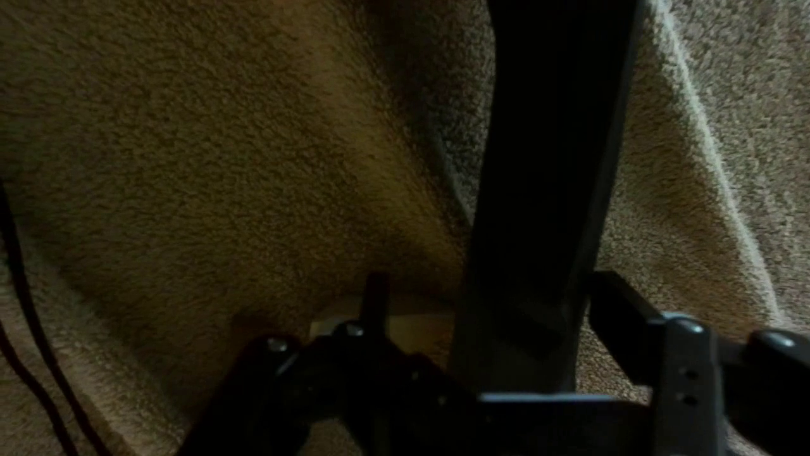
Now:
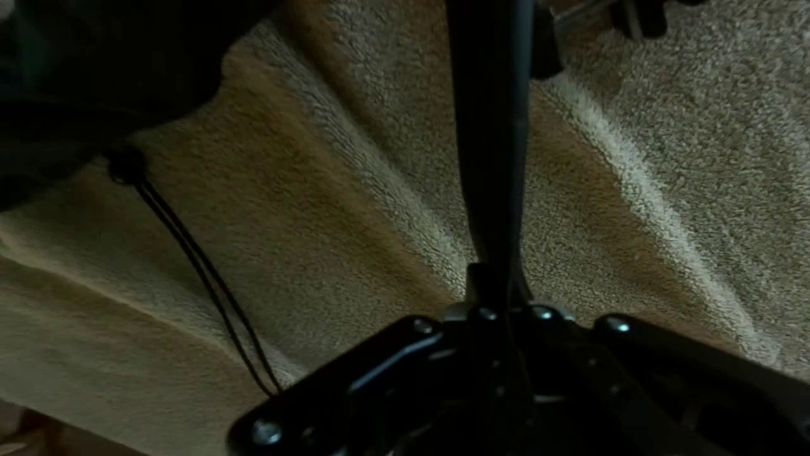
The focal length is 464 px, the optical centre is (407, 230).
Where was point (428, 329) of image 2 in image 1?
on the gripper
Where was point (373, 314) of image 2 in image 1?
[267, 216]
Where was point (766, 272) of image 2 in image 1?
[788, 220]
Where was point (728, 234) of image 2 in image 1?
[753, 153]
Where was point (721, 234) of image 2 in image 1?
[746, 150]
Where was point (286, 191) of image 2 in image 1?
out of view
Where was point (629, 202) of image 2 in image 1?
[659, 59]
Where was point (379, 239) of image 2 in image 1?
[295, 54]
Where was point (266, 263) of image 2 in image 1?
[66, 65]
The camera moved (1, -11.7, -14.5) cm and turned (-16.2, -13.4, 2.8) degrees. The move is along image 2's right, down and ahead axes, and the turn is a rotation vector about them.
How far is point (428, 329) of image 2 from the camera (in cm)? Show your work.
In image 1: it moves with the camera, so can't triangulate
Depth by eye ≈ 11.9 cm
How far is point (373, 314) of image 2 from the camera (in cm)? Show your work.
In image 1: (267, 216)
Lens distortion: small
With the camera's turn undone = (267, 216) rotated by (16.2, 13.4, -2.8) degrees = (373, 87)
Shift in y = 87 − 314 = -227 px
Pixels from centre = 87 − 230 = -143 px
Depth = (focal length × move down − pixels from centre × move ahead) ÷ shift = (464 × (-11.7) − (-143) × (-14.5)) ÷ (-227) = (-5428.8 − 2073.5) ÷ (-227) = -7502.3 ÷ (-227) = 33.0 cm
